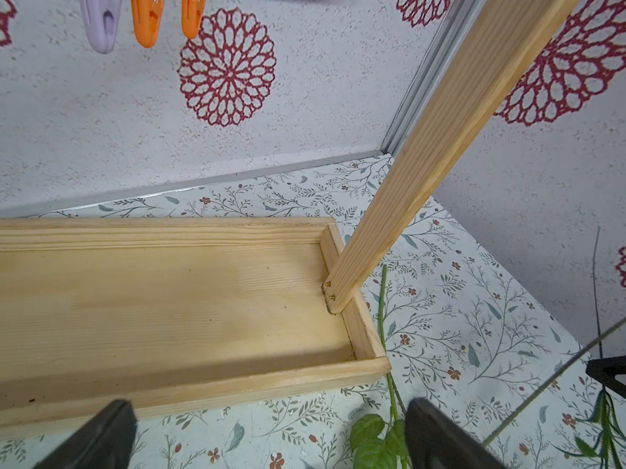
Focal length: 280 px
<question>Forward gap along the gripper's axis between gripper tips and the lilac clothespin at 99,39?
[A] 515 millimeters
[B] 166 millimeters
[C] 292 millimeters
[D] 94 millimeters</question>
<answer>[B]</answer>
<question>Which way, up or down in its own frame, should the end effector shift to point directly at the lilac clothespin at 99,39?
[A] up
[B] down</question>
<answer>[A]</answer>
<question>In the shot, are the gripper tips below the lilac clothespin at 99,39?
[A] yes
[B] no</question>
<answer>[A]</answer>
